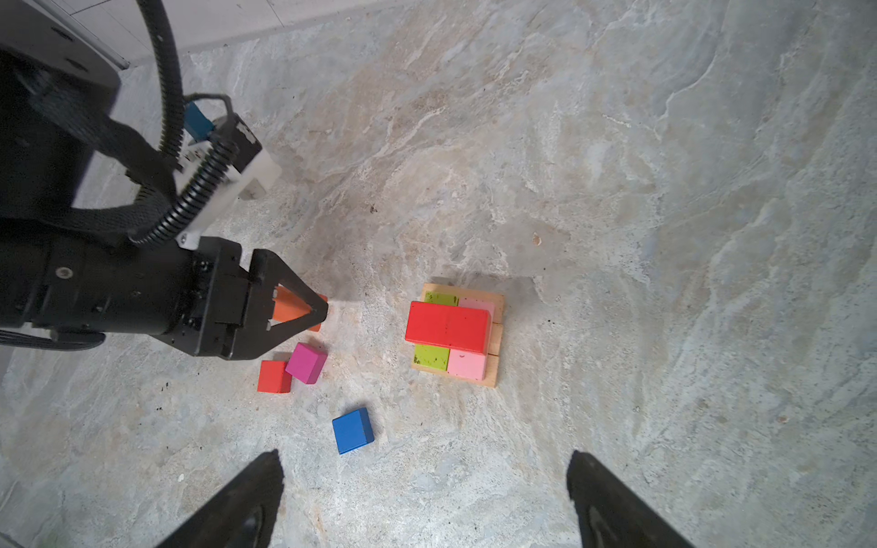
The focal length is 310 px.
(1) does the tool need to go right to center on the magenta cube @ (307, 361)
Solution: Nope.
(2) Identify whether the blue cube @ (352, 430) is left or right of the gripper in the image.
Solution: left
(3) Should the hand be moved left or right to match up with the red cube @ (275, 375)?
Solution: left
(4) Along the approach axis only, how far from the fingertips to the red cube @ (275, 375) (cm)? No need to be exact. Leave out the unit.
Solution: 19
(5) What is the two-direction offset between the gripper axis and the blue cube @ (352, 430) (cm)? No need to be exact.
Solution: left 6, down 14
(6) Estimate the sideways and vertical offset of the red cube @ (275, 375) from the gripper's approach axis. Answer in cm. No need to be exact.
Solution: left 15, down 12
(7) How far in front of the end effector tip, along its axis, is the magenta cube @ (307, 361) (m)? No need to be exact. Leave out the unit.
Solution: 0.19
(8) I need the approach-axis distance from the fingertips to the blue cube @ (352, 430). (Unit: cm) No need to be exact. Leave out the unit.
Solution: 14
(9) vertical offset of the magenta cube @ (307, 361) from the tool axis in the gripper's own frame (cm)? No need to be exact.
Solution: down 11
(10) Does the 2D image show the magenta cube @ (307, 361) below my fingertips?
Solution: Nope.
